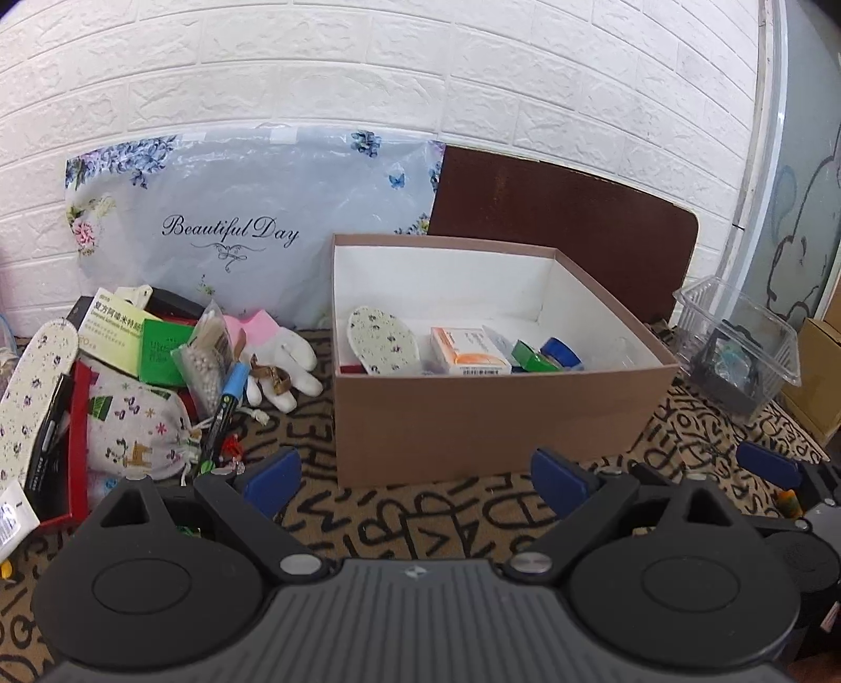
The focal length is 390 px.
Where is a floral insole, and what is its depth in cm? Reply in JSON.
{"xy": [382, 342], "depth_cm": 42.4}
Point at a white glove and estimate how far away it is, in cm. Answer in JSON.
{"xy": [287, 363], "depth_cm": 39.1}
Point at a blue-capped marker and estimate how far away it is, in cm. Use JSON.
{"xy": [224, 410], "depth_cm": 30.7}
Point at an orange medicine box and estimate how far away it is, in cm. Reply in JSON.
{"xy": [468, 351], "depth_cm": 40.4}
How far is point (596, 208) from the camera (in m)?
0.478
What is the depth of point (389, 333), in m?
0.435
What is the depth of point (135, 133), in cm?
31.8
